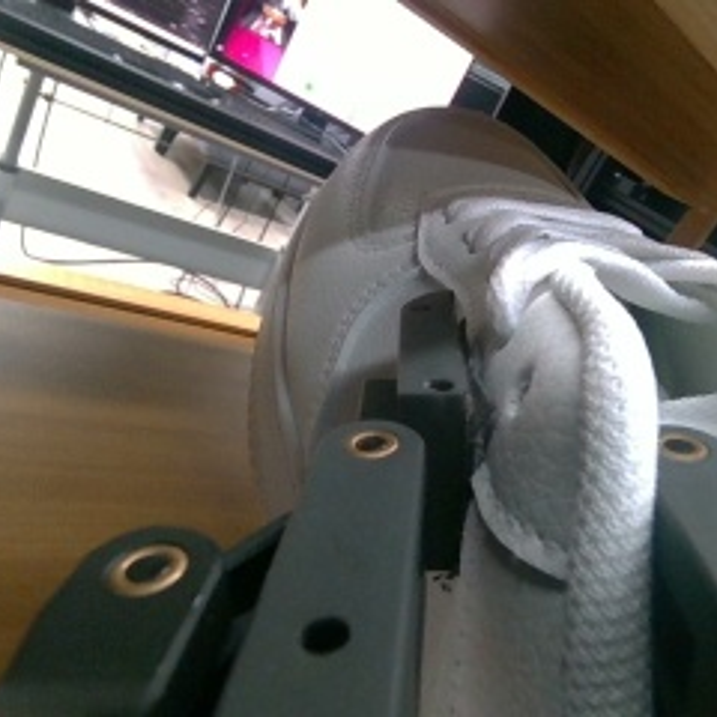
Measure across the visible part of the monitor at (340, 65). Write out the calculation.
Physical size ~ 61.0 cm
Edges: (231, 65), (467, 65)
Size in the image = 467 - 231 = 236 px
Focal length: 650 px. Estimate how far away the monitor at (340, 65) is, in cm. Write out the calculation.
Distance = focal length * physical size / size in the image = 650 * 61.0 / 236 = 168.0 cm
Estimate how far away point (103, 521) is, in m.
0.185
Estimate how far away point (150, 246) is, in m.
1.770
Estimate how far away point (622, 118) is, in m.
0.271
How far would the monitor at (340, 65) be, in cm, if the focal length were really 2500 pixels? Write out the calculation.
Distance = focal length * physical size / size in the image = 2500 * 61.0 / 236 = 646.2 cm
